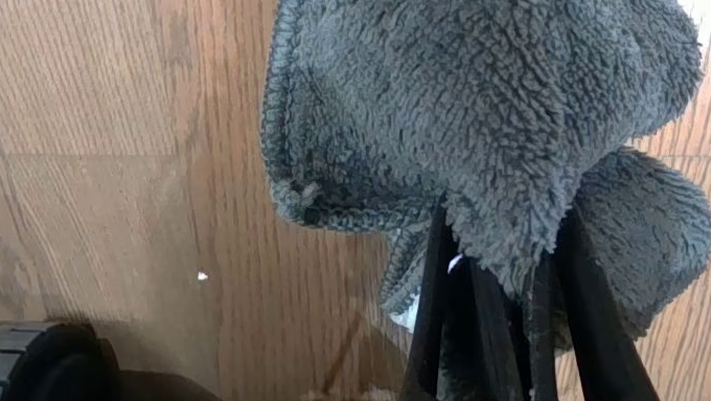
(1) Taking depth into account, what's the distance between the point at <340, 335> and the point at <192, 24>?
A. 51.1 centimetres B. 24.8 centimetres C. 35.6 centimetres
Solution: B
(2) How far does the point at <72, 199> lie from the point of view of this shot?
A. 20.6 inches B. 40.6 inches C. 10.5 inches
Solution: A
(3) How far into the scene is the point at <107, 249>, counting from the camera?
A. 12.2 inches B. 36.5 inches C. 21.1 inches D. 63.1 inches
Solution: C
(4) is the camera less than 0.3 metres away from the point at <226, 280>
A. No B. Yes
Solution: A
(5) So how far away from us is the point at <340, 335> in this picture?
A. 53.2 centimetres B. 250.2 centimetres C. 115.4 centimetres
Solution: A
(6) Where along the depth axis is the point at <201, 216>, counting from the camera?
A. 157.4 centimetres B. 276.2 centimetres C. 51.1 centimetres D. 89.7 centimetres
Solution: C
